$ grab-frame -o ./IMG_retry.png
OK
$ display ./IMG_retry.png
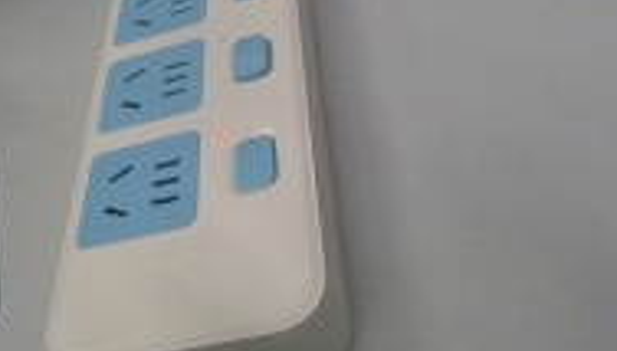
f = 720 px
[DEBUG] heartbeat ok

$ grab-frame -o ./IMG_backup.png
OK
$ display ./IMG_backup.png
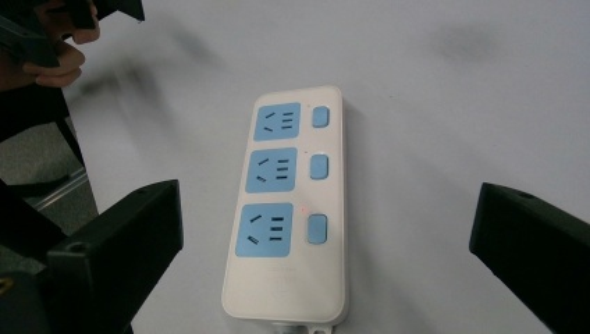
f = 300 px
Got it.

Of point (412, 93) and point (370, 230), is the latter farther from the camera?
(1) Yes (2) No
2

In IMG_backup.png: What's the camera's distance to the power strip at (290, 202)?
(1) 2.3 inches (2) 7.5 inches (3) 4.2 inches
2

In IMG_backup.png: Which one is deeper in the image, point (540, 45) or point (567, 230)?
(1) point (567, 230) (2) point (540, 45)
2

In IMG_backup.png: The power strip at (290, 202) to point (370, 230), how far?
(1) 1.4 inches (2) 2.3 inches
2

